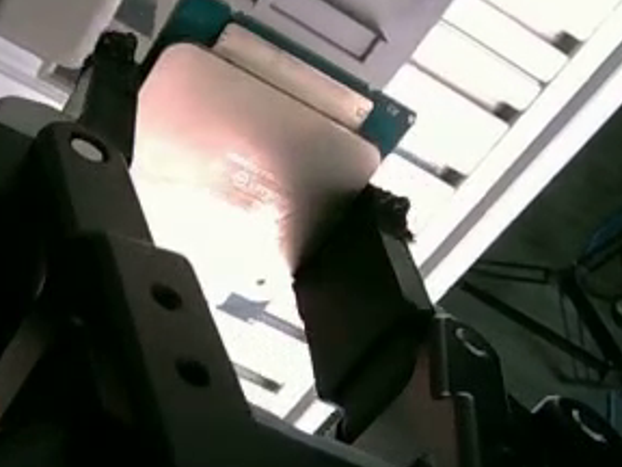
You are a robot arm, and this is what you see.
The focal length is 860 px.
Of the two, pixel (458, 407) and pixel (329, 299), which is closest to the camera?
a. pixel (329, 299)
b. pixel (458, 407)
b.
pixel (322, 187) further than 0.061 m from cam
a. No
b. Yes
b.
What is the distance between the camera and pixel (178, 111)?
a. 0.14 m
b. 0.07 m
a.
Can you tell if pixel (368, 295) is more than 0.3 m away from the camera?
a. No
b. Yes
a.
